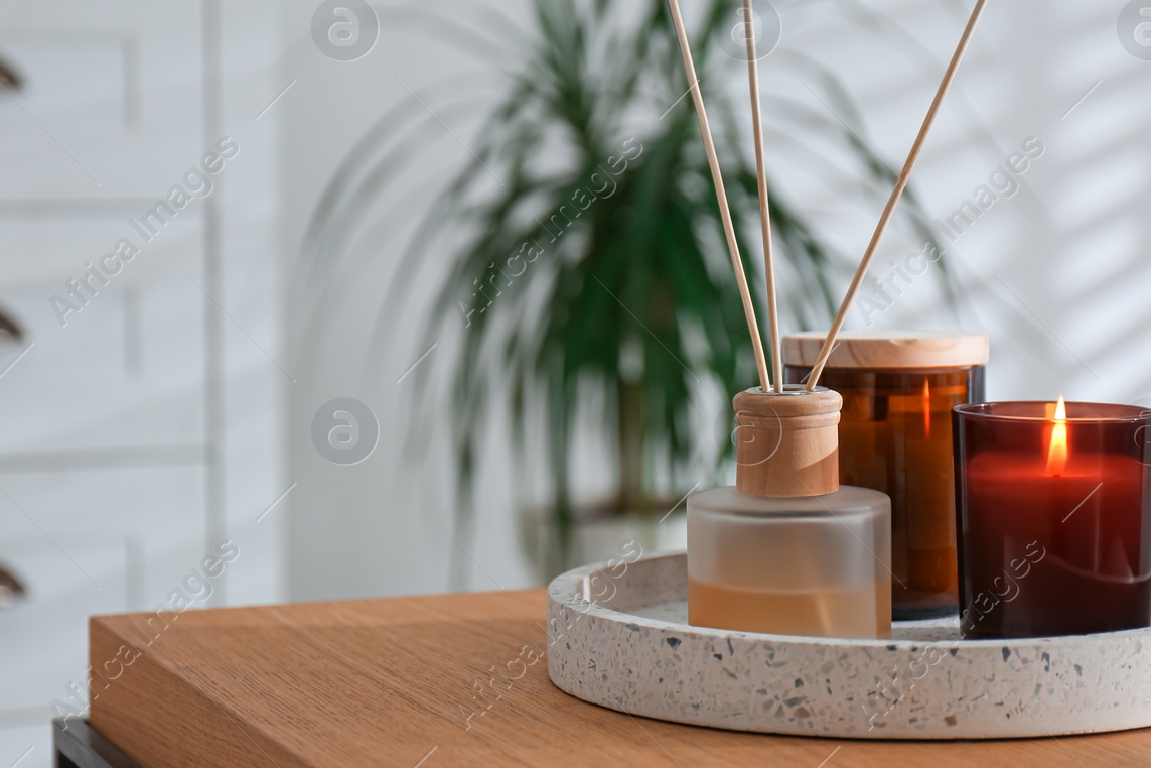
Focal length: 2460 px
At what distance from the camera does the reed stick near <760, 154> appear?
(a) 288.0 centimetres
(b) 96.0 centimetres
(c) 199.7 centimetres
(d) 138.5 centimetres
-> b
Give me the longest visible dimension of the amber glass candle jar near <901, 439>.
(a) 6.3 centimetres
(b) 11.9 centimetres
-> b
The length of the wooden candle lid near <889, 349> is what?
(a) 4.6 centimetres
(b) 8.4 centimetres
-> b
